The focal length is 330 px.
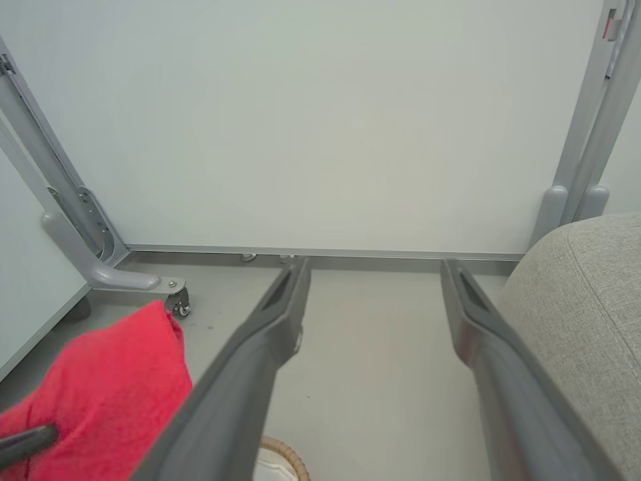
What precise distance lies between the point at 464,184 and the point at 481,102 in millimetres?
142

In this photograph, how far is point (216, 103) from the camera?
58.2cm

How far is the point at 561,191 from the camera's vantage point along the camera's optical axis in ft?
1.693

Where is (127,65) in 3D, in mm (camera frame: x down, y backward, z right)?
(-293, -575, -320)

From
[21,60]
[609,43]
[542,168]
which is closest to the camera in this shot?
[609,43]

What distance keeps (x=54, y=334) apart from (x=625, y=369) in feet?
3.189

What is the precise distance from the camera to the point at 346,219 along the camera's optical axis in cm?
66.8

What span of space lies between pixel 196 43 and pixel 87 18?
0.181 m

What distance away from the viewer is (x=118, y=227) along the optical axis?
827 millimetres

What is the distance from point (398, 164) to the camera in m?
0.572

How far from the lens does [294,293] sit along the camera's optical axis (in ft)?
0.308

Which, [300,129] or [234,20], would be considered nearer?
[234,20]

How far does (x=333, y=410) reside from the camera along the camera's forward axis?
0.525 m

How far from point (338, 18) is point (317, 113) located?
14.2 cm

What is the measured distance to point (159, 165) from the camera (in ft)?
2.262

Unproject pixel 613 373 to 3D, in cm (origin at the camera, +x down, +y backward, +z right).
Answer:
(9.2, -19.5, 19.9)

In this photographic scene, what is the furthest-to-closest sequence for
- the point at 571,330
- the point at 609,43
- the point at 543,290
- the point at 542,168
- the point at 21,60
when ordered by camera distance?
the point at 21,60, the point at 542,168, the point at 609,43, the point at 543,290, the point at 571,330

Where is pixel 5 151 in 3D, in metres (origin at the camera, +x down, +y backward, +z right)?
(-0.148, -0.589, -0.526)

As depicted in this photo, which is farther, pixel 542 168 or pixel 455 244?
pixel 455 244

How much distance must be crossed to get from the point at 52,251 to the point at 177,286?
0.232m

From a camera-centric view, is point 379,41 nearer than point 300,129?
Yes

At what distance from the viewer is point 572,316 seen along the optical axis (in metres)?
0.244

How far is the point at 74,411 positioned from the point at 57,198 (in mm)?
677
